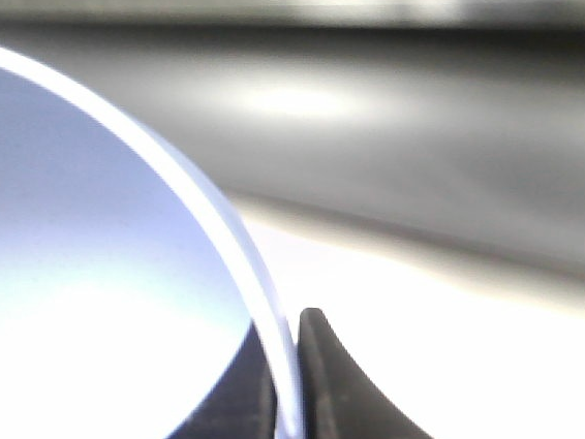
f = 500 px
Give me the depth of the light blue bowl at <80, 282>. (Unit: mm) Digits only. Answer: 148
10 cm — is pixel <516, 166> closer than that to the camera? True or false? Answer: False
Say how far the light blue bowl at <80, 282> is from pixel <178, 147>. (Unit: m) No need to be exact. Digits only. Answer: 0.19
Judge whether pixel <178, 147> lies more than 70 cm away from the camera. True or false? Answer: False
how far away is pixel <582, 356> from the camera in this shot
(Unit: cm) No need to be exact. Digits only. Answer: 30
